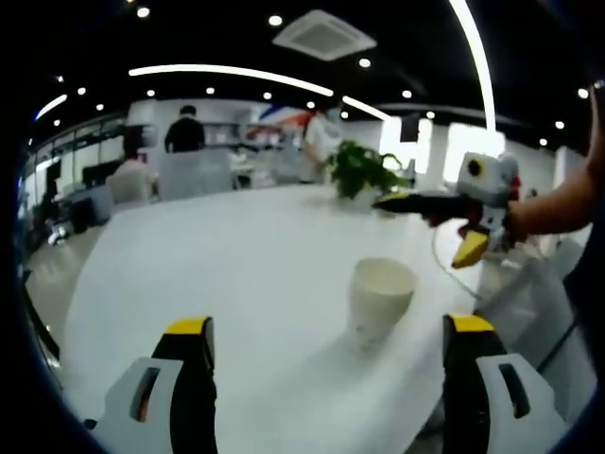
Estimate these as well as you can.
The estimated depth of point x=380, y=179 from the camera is 31 inches.
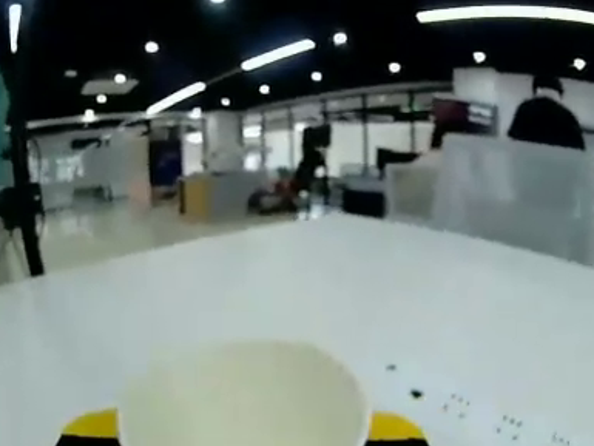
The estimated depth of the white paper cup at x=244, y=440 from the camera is 4 inches.
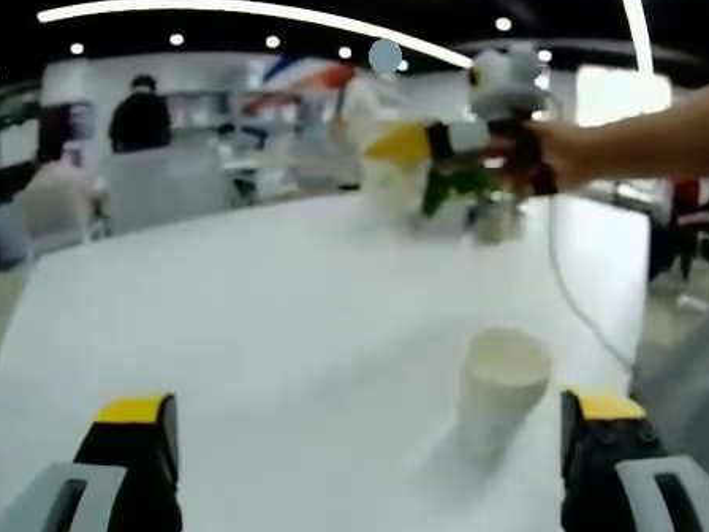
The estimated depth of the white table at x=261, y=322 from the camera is 19 inches.
